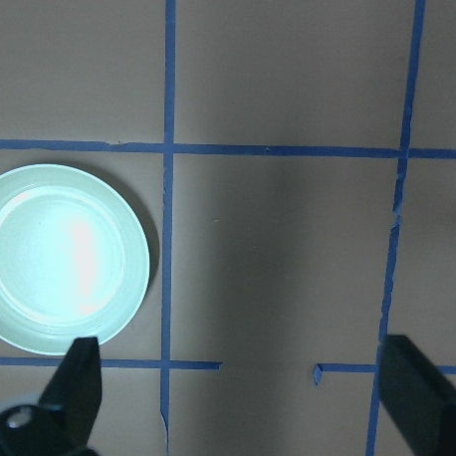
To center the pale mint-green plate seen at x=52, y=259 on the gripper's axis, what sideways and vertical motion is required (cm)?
Left: 18.0 cm and down: 5.3 cm.
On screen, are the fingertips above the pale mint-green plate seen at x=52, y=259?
No.
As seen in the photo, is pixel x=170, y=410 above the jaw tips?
No.
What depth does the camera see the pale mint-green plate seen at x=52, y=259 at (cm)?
49.2 cm.
